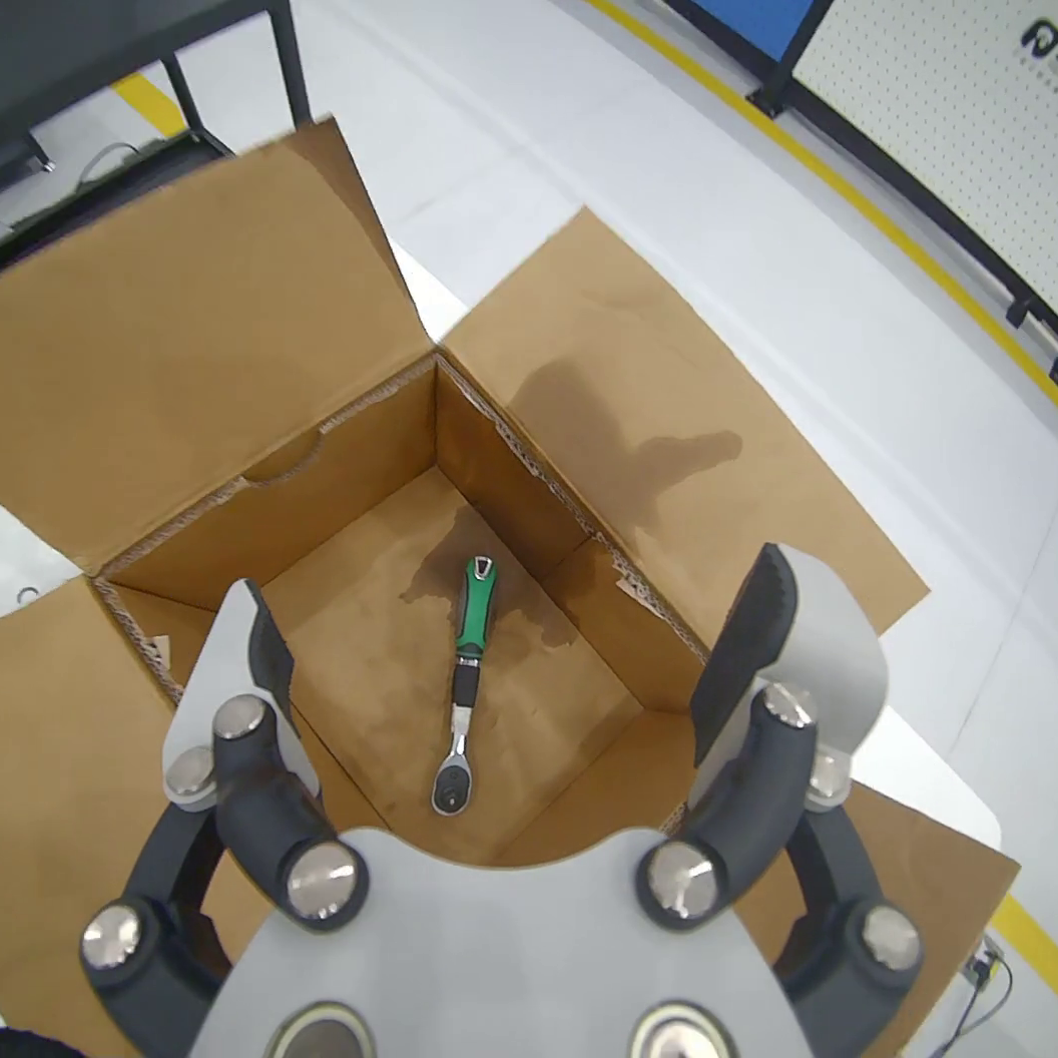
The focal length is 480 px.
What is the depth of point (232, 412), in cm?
24.6
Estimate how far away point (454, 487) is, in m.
0.437
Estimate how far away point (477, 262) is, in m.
1.231
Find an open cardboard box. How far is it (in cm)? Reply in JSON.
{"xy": [150, 332], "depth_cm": 21.4}
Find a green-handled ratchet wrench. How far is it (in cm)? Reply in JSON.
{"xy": [463, 689], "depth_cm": 37.9}
